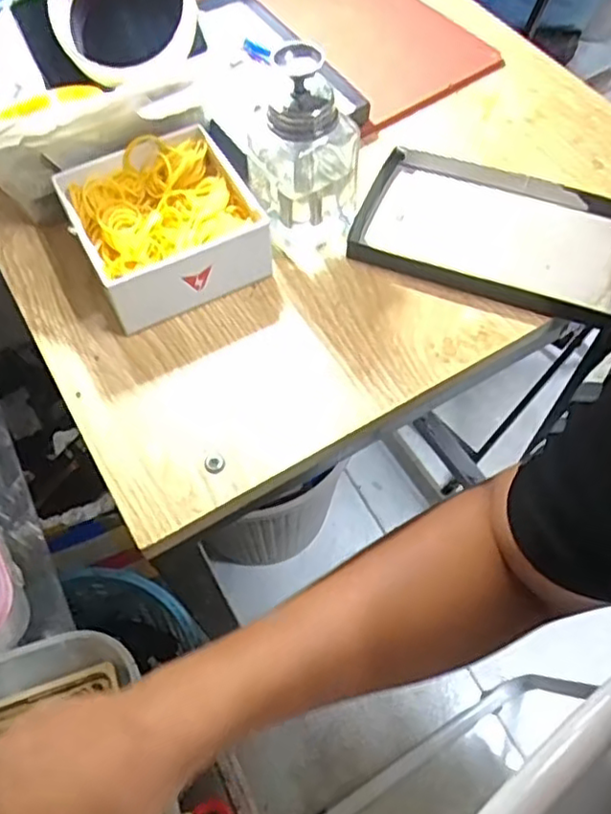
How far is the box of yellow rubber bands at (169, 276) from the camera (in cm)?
40.8
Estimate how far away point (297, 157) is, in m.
0.36
